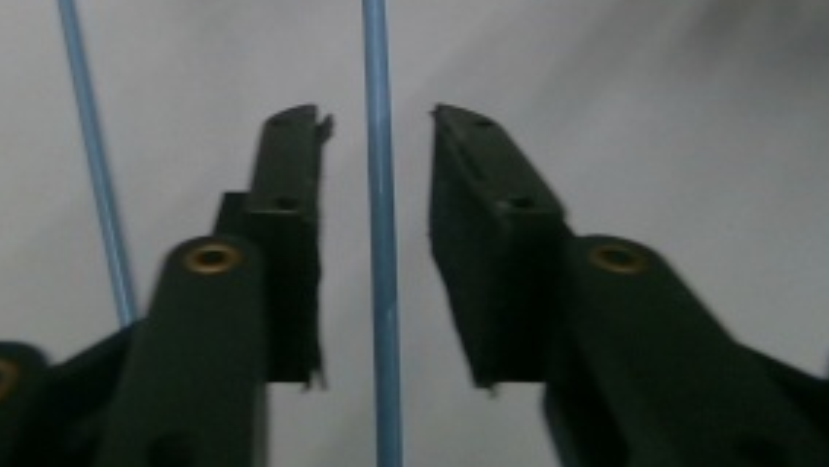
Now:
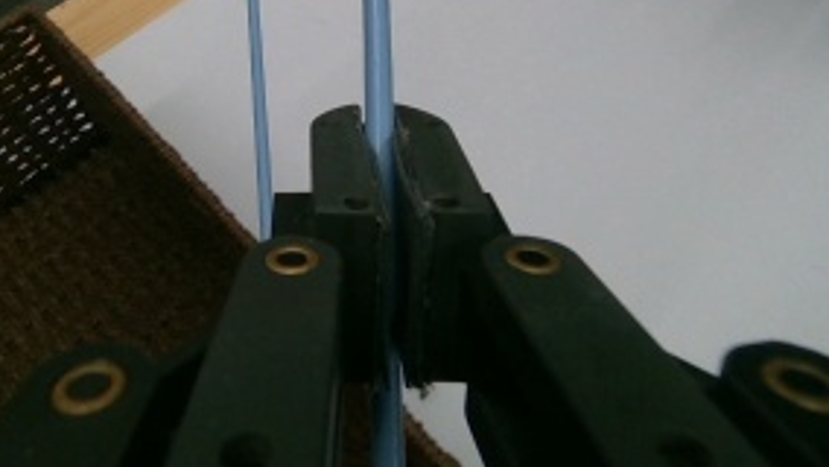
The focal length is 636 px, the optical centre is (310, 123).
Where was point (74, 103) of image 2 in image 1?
out of view
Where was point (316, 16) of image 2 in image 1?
out of view
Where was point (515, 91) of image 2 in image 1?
[197, 16]
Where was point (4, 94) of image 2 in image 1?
out of view
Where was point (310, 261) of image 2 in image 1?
on the gripper
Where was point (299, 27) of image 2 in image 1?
out of view
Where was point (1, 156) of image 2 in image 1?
out of view
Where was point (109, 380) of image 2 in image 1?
on the gripper
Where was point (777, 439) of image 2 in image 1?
on the gripper
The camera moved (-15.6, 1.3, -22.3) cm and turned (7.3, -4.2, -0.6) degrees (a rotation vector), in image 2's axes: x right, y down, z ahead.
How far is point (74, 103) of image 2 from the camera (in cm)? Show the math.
Match in image 1: out of view, so can't triangulate
Depth ≈ 38.5 cm
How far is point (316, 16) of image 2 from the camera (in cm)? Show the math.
Match in image 1: out of view, so can't triangulate
Depth ≈ 47.3 cm
